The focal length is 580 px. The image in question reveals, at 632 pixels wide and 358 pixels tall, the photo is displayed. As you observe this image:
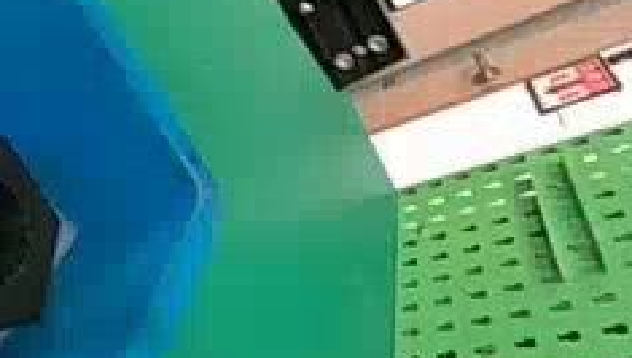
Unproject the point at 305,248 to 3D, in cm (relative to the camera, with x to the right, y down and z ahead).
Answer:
(-1.5, 8.1, 68.2)

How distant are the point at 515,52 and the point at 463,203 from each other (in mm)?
771

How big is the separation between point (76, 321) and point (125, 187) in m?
0.09

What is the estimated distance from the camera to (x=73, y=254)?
1.055 feet

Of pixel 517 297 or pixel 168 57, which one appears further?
pixel 517 297

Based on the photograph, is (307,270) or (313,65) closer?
(307,270)

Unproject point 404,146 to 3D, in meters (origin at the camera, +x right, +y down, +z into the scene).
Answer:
(0.219, -0.084, 1.540)

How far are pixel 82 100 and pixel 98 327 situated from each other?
122 millimetres

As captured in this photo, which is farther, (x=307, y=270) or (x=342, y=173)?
(x=342, y=173)

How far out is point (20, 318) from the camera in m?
0.24

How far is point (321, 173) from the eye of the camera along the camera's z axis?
822 mm

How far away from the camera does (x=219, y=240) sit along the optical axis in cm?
50.8

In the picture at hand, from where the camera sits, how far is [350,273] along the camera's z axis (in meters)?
0.80

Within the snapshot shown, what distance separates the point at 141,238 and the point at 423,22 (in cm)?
175.5

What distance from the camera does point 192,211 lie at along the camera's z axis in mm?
313

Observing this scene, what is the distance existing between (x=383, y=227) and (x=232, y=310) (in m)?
0.55

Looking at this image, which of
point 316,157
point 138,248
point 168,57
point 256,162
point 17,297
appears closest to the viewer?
point 17,297

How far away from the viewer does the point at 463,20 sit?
1.91 meters

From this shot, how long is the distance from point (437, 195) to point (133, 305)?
2.984 ft

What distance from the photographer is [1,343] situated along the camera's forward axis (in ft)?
0.89

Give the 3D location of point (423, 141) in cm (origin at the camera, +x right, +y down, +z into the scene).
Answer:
(26.2, -9.6, 151.7)

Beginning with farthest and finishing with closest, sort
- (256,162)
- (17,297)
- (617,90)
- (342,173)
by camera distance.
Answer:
(617,90) → (342,173) → (256,162) → (17,297)

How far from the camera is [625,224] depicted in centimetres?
87.2
